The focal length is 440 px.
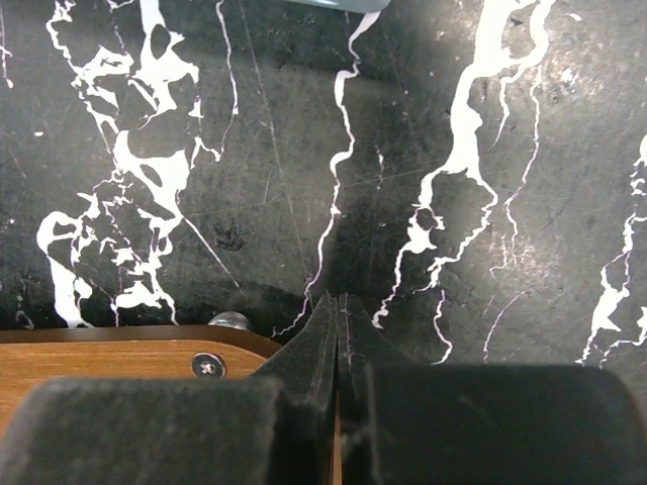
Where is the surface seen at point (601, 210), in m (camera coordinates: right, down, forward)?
(0.084, -0.010, 0.128)

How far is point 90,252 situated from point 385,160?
11.7 centimetres

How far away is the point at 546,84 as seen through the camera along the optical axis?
4.73 inches

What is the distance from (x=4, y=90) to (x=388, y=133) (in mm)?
132

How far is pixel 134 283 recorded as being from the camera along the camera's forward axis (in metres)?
0.171

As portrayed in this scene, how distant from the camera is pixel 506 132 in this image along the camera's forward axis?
0.126m

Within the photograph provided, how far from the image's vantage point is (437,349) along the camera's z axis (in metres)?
0.155

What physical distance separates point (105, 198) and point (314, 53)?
91mm

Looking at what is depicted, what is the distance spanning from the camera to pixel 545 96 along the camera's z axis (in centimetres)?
12.1

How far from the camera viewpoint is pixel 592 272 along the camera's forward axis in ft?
0.441

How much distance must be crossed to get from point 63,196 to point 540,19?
16.7cm

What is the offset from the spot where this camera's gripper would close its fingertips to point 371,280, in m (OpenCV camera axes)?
(0.011, -0.008, 0.002)

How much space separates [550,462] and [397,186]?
0.114m

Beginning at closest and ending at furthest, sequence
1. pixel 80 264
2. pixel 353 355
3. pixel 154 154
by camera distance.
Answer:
pixel 353 355 < pixel 154 154 < pixel 80 264

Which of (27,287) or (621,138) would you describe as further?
(27,287)

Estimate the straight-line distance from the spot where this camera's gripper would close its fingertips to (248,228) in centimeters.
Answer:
4.1

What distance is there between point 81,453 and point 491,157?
126mm

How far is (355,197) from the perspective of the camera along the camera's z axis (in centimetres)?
14.2

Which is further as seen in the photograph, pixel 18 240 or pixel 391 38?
pixel 18 240

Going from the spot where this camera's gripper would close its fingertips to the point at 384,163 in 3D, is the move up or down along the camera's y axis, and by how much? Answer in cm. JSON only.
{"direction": "up", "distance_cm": 4.5}

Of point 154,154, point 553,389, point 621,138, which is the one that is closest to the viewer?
point 553,389

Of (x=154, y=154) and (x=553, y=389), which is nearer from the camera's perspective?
(x=553, y=389)

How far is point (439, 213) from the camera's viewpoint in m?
0.138

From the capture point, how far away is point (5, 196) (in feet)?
0.557

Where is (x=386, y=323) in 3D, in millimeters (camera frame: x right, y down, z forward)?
(23, 29, 155)

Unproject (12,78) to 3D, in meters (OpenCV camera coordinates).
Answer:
(-0.105, -0.056, 0.153)

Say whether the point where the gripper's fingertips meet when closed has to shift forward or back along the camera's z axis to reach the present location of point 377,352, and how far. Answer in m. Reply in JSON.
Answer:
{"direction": "back", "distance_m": 0.057}
